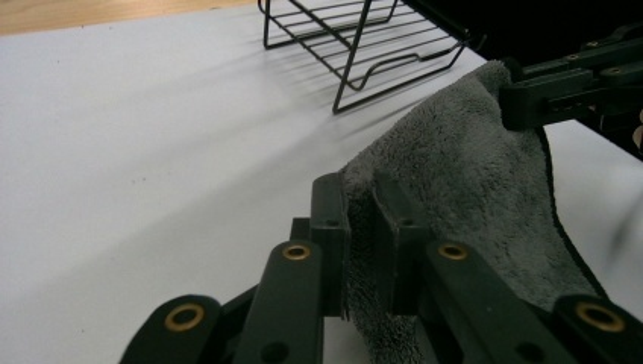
camera range to the spot at x=601, y=203 - 0.299m.
Distance (the spot at x=279, y=64, the spot at x=223, y=196) - 0.163m.
depth of the spot at x=44, y=229 - 0.174m.
